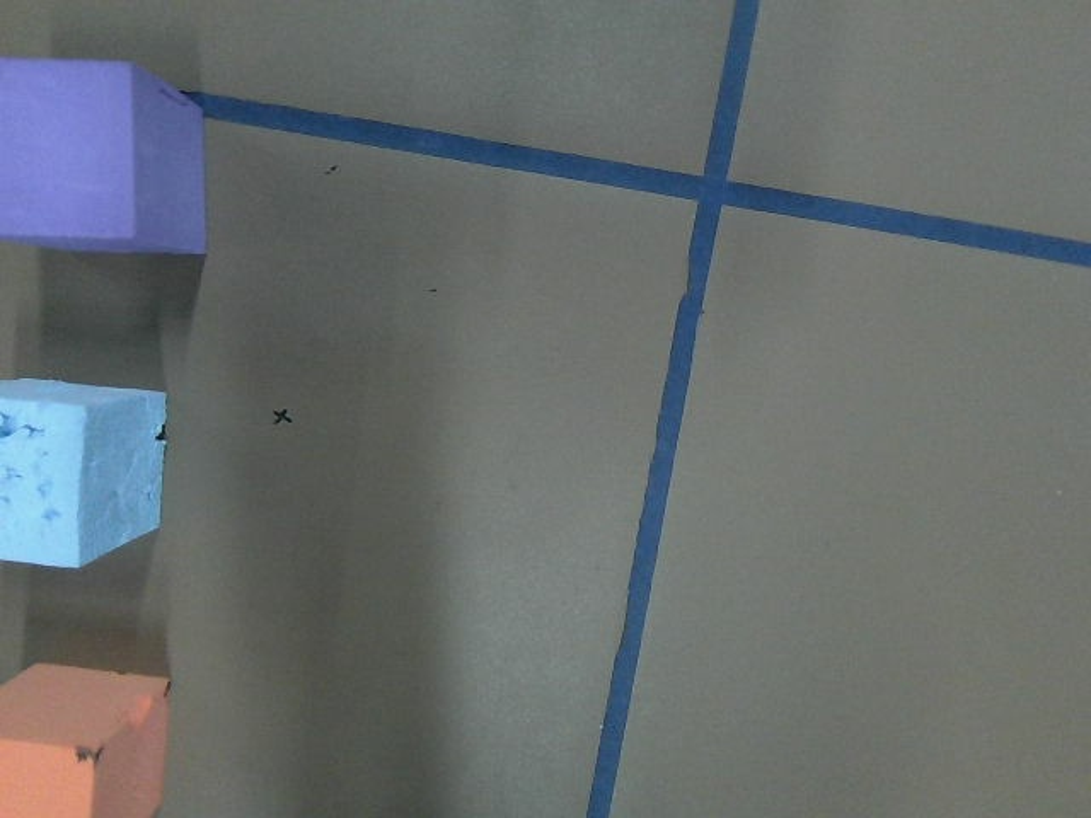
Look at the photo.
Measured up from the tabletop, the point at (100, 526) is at 4 centimeters.
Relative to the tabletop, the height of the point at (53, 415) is 6 centimeters.
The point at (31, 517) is 6 centimeters above the tabletop.
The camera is 34 centimeters above the tabletop.
